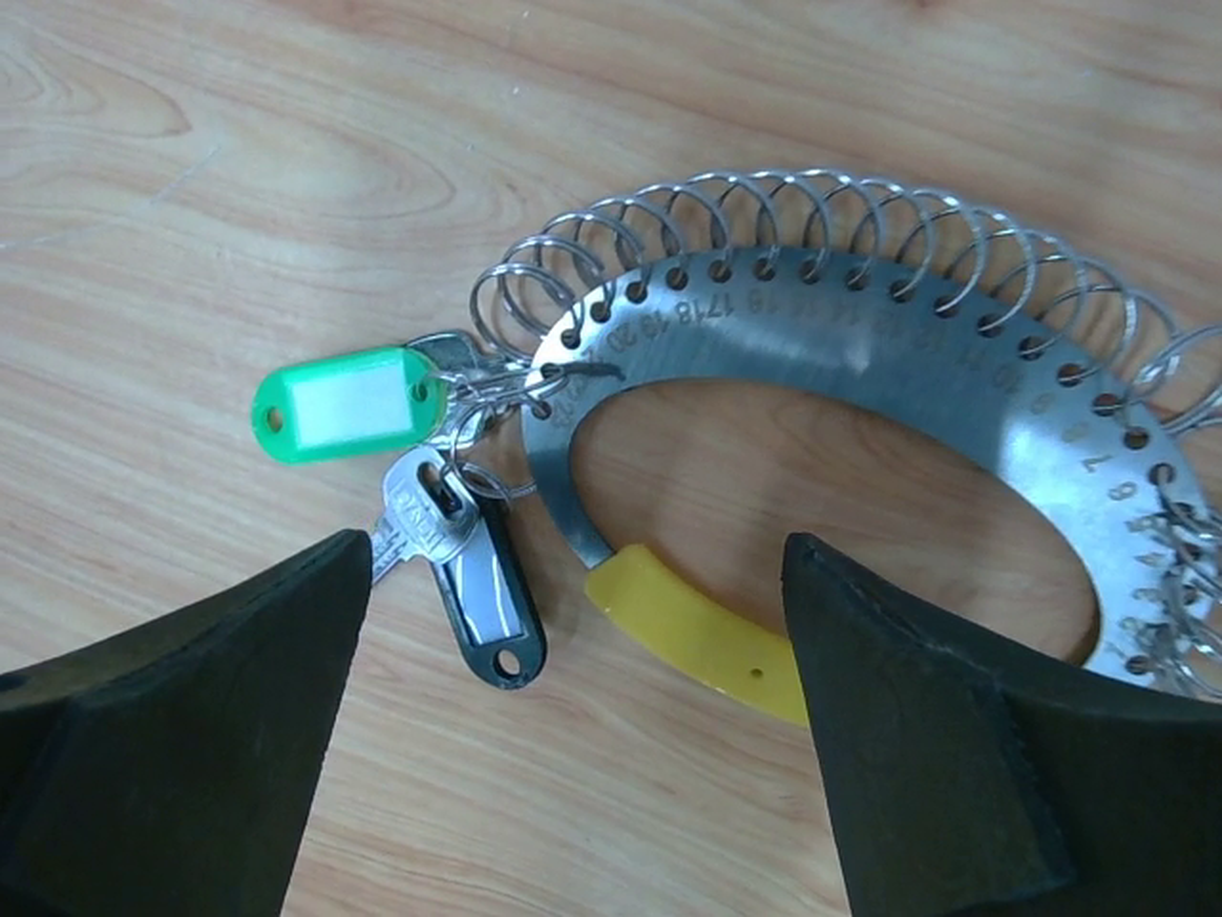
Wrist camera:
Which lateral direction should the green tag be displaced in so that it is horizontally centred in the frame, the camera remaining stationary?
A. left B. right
B
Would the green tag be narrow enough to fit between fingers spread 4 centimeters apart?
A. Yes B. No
A
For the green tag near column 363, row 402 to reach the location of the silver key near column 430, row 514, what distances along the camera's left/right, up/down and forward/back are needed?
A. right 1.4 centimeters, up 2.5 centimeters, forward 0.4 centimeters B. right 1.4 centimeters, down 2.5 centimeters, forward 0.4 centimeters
B
